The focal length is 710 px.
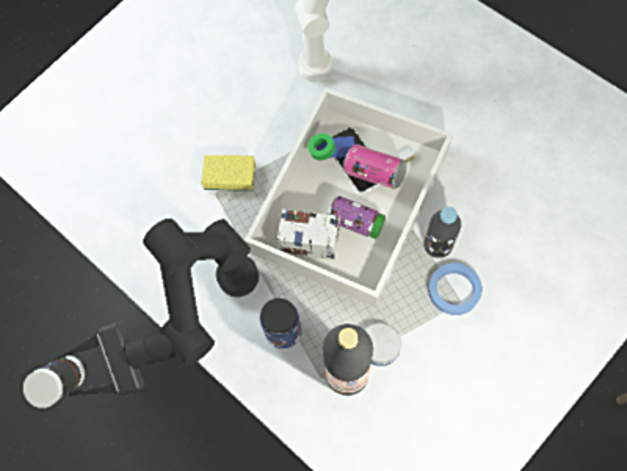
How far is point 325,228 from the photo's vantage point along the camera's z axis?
57.95 inches

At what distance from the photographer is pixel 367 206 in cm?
157.5

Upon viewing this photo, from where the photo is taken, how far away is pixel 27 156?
1.663m

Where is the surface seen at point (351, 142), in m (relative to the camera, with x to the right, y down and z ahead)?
(0.083, -0.204, 1.587)

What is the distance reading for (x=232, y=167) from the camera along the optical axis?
159.3 centimetres

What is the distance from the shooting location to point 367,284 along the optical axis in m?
1.507

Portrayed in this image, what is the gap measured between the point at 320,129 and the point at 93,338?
2.349 feet

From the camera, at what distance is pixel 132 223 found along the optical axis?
158.6cm

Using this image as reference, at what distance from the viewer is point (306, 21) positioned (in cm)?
151.3

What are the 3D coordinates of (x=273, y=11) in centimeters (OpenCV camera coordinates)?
(-10.1, -55.1, 178.7)

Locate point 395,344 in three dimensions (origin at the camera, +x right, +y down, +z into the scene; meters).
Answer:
(0.164, 0.218, 1.424)

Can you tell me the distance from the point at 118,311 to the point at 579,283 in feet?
5.195

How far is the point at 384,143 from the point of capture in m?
1.632

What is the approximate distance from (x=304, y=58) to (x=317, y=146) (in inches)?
9.62

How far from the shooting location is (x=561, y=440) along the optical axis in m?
2.254

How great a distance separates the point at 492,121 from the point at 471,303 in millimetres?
442
